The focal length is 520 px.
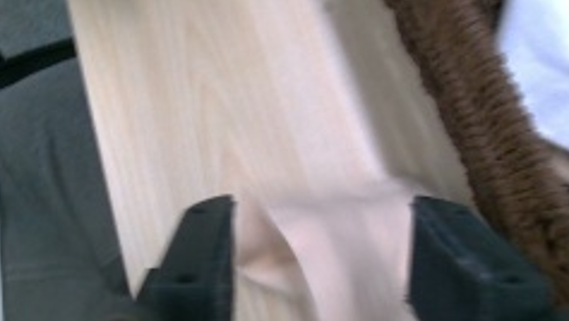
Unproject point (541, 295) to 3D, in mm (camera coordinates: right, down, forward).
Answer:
(35, 19, 70)

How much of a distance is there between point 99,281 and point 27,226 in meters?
0.065

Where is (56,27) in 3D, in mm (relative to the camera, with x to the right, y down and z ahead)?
(-506, -294, 1173)

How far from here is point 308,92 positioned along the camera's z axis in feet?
0.930

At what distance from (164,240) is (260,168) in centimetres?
6.4

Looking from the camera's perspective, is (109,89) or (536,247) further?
(109,89)

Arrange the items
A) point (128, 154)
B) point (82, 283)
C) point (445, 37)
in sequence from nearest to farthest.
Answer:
point (445, 37) < point (128, 154) < point (82, 283)

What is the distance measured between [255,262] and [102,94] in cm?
14.0

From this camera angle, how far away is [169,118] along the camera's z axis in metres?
0.297

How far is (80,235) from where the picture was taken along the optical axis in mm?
378

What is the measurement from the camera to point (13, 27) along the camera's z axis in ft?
3.925

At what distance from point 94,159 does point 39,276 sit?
0.093m

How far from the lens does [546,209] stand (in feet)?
0.481

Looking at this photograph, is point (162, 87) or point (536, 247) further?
point (162, 87)

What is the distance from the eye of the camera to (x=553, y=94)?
23.3cm

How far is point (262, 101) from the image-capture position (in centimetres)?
28.7

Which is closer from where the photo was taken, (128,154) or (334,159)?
(334,159)

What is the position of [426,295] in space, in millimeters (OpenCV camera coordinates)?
(26, 25, 93)

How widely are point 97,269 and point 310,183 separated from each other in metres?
0.198

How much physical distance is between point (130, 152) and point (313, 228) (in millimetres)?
117

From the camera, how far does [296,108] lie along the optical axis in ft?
0.925

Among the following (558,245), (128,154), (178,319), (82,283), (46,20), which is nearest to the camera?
(178,319)

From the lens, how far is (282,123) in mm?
281
